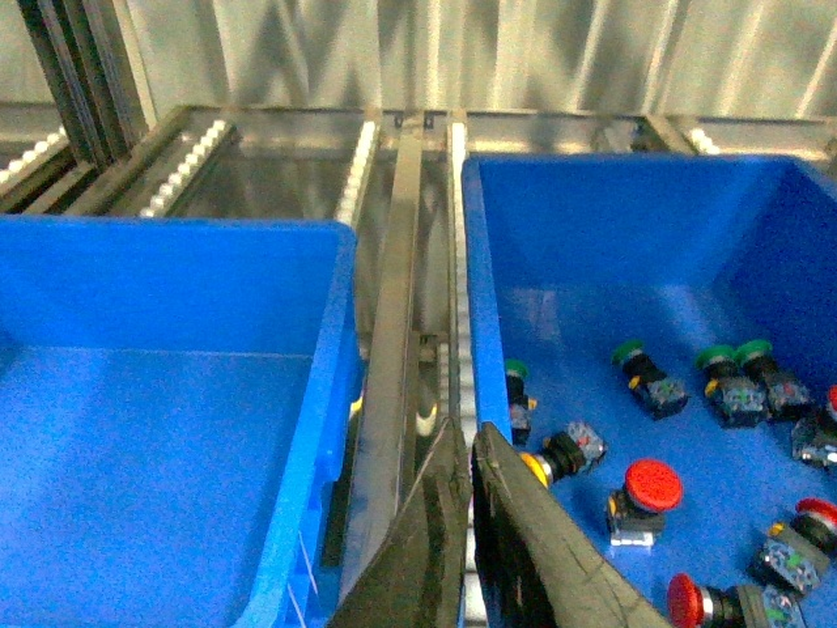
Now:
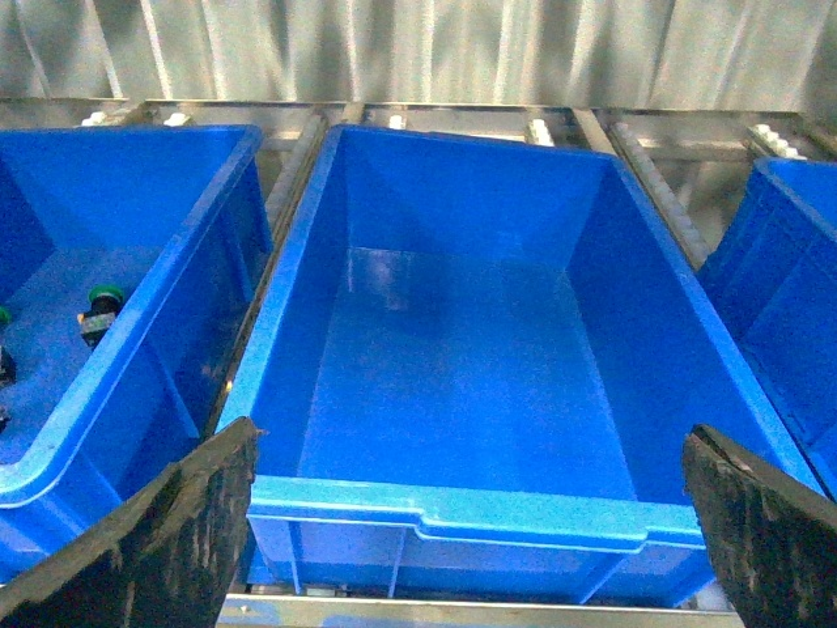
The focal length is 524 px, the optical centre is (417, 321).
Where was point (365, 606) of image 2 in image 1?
out of view
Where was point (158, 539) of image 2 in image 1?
on the gripper
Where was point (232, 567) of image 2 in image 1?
on the gripper
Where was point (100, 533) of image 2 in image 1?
on the gripper
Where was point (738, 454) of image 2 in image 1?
on the gripper
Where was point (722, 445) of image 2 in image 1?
on the gripper
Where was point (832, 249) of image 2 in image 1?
out of view
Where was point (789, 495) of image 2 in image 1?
on the gripper
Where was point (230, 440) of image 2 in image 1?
on the gripper
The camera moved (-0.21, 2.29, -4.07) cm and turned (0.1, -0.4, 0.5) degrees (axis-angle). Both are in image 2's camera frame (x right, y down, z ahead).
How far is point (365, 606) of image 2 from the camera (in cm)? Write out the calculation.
Match in image 1: out of view, so can't triangulate
Depth: about 35.8 cm
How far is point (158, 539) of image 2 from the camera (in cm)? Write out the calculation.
Match in image 1: it moves with the camera, so can't triangulate
Depth: about 6.9 cm
